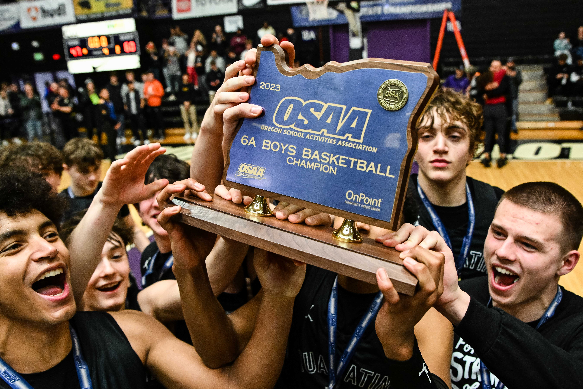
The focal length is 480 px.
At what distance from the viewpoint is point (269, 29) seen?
13.1m

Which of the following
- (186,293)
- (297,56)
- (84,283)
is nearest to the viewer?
(186,293)

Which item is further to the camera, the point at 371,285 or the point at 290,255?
the point at 371,285

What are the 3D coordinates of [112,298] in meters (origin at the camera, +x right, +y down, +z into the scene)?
(-0.85, 0.50, 2.28)

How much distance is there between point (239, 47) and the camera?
44.4 ft

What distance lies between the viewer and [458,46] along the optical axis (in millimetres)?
14493

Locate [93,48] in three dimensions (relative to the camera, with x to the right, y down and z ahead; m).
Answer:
(-6.29, -4.63, 15.19)

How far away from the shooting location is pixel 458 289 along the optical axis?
140cm

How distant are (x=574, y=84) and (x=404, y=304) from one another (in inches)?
522

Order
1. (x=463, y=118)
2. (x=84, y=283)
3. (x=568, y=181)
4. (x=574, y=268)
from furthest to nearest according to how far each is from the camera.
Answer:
(x=568, y=181) → (x=574, y=268) → (x=463, y=118) → (x=84, y=283)

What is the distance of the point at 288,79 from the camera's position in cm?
158

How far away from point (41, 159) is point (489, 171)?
7582 mm

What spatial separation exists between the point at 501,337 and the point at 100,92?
12.7 metres

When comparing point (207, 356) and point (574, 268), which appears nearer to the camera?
point (207, 356)

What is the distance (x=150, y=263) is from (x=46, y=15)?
52.3 ft

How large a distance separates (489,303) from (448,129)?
3.62ft

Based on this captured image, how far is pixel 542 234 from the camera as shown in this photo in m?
1.78

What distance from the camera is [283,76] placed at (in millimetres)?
1586

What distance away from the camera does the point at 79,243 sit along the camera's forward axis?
1906 mm

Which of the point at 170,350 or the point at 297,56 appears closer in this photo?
the point at 170,350

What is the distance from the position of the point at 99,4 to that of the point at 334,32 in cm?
831

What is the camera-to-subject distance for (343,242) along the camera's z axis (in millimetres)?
1398

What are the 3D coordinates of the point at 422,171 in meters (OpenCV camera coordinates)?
(0.76, -0.14, 2.76)
